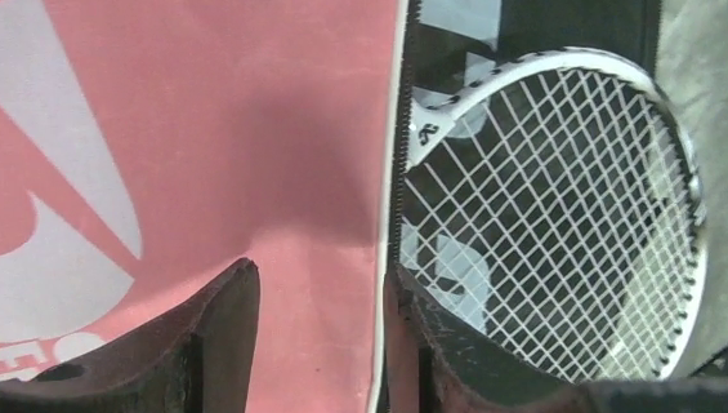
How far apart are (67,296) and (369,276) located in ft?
0.281

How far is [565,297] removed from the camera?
0.923 feet

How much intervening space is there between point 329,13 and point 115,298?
94 mm

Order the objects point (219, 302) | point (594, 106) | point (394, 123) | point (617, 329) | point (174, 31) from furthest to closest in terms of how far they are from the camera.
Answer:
point (617, 329), point (594, 106), point (394, 123), point (174, 31), point (219, 302)

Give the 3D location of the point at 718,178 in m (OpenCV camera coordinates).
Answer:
(0.197, -0.016, 0.315)

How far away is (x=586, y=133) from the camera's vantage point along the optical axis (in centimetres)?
24.5

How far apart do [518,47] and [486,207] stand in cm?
6.7

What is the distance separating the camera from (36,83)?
121 millimetres

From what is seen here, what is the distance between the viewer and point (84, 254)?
0.140 metres

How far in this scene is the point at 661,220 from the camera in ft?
0.945

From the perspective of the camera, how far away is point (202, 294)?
11.3cm

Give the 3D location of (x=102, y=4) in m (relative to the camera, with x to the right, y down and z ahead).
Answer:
(-0.058, -0.045, 0.120)

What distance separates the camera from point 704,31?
0.874ft

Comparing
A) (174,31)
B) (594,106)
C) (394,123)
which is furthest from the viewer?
(594,106)

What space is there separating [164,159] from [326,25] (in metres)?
0.054

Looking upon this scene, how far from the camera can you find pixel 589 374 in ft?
1.032

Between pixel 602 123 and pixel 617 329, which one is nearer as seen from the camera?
pixel 602 123

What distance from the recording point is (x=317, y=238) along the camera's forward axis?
0.165 m

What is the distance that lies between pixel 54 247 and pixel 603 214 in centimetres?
23.5

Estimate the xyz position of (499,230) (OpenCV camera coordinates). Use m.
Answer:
(0.059, 0.010, 0.248)

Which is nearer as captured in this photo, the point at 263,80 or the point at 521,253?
the point at 263,80

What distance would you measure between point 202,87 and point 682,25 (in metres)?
0.229

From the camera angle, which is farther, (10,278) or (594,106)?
(594,106)
